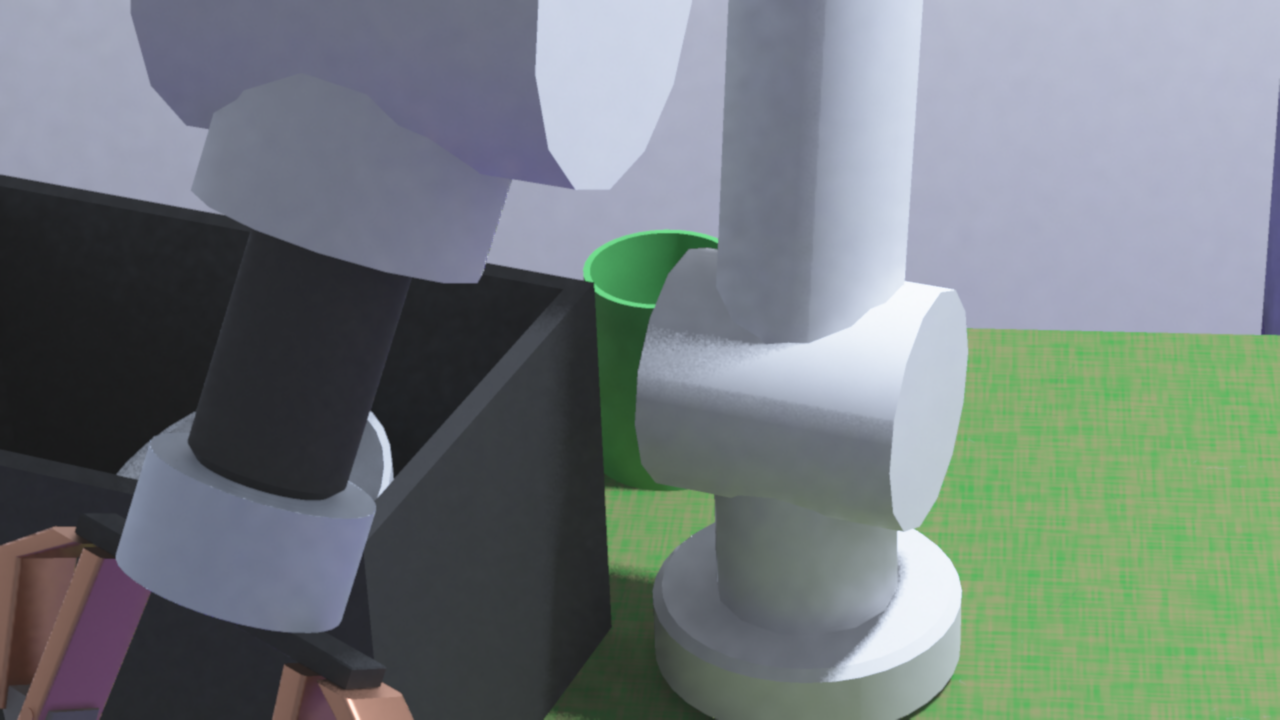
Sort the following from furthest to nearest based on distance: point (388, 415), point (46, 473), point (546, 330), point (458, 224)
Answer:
point (388, 415) > point (546, 330) > point (46, 473) > point (458, 224)

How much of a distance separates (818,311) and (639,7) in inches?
18.19

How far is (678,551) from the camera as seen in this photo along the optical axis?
1348mm

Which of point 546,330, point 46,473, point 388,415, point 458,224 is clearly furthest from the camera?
point 388,415

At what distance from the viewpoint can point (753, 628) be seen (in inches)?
51.09

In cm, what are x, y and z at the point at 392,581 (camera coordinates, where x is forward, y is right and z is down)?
(114.7, -8.9, 8.0)

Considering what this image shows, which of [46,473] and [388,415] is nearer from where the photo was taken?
[46,473]

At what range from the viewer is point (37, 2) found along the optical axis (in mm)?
1876

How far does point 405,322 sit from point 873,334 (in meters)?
0.207

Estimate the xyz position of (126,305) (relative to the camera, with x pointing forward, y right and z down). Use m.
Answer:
(1.371, -0.222, -0.024)

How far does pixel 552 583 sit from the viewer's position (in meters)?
1.290

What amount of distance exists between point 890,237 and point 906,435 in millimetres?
77

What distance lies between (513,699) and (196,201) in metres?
0.734

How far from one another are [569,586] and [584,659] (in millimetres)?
45

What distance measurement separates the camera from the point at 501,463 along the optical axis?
1.220 metres

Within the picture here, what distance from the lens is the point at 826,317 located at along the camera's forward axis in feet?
4.020

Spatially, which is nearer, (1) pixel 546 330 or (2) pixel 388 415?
(1) pixel 546 330

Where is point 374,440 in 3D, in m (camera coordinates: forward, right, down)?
(1.270, -0.106, 0.032)

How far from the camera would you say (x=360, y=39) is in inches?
28.92

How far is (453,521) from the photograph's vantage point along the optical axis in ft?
3.897

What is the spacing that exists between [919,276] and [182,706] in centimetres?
80.7

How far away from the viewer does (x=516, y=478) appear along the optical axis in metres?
1.236
